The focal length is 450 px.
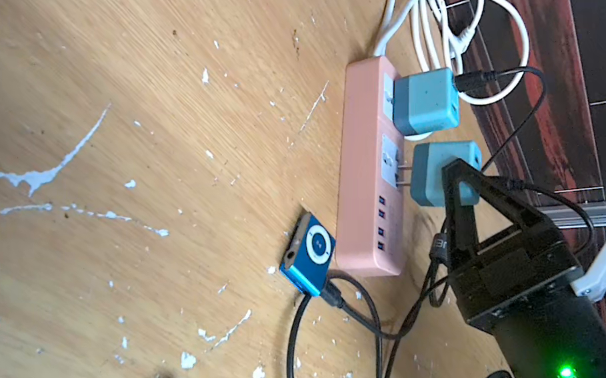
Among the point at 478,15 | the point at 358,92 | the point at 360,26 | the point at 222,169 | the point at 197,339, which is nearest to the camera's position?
the point at 197,339

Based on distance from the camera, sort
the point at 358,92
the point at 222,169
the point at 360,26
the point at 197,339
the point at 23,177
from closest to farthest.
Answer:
the point at 23,177 → the point at 197,339 → the point at 222,169 → the point at 358,92 → the point at 360,26

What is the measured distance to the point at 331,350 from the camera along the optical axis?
303mm

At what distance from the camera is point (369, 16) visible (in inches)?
15.98

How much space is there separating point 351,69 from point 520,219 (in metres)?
0.166

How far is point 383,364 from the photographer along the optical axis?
36.0 cm

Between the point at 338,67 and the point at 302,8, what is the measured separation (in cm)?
5.3

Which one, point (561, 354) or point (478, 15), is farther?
point (478, 15)

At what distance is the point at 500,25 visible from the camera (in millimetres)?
579

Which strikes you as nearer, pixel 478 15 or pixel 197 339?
pixel 197 339

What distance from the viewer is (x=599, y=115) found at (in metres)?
0.671

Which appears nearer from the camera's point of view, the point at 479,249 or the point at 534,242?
the point at 534,242

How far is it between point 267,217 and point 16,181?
133 millimetres

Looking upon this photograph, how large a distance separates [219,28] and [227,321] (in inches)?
5.78

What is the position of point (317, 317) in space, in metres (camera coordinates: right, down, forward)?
(0.010, 0.079, 0.295)

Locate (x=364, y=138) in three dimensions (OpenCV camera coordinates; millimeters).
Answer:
(45, -35, 324)

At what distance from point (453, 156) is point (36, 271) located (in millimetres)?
246

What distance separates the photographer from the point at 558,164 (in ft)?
2.567

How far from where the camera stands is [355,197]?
316 mm

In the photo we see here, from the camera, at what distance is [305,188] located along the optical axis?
0.298 metres

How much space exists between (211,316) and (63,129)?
0.105 meters

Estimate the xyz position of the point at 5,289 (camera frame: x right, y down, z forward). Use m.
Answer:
(-0.099, 0.031, 0.152)

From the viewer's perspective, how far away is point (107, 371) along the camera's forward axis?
0.178 meters
